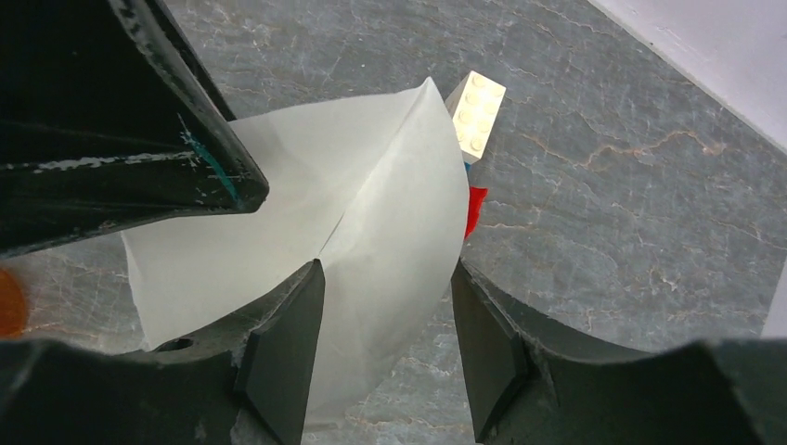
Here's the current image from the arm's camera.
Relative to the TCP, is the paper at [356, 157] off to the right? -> no
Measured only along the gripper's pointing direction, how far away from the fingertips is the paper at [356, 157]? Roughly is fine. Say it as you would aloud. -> twenty-two millimetres
